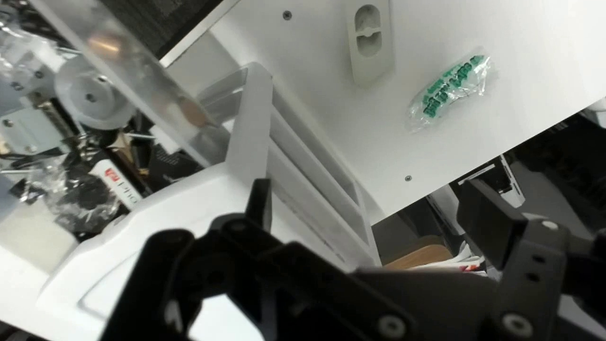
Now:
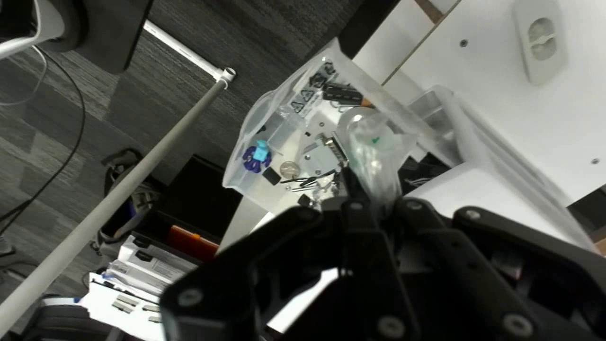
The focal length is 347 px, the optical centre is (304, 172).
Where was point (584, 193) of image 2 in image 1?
[397, 210]
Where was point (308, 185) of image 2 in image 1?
[26, 166]
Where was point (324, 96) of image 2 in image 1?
[21, 26]
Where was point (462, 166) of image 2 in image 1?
[212, 169]
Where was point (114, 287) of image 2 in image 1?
out of view
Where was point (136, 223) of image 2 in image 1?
out of view
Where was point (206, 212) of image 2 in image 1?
hidden
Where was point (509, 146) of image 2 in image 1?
[330, 150]
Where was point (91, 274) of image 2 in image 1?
out of view
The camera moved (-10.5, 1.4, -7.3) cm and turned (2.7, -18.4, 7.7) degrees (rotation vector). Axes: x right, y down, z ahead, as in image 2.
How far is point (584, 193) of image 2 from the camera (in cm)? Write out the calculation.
Same point in image 1: (397, 210)
Lens distortion: small
Without the rotation = (397, 210) rotated by (-2.7, 18.4, -7.7) degrees = (540, 211)
Shift in x = 540 − 584 = -44 px
Pixels from centre = 540 − 304 = 236 px
Depth = (focal length × move right − pixels from centre × move ahead) / shift = (347 × (-10.5) − 236 × (-7.3)) / (-44) = (-3643.5 − (-1722.8)) / (-44) = -1920.7 / (-44) = 43.7 cm
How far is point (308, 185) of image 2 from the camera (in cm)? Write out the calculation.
Same point in image 1: (26, 166)
Lens distortion: small
Without the rotation = (26, 166) rotated by (-2.7, 18.4, -7.7) degrees = (177, 206)
Shift in x = 177 − 308 = -131 px
Pixels from centre = 177 − 304 = -127 px
Depth = (focal length × move right − pixels from centre × move ahead) / shift = (347 × (-10.5) − (-127) × (-7.3)) / (-131) = (-3643.5 − 927.1) / (-131) = -4570.6 / (-131) = 34.9 cm
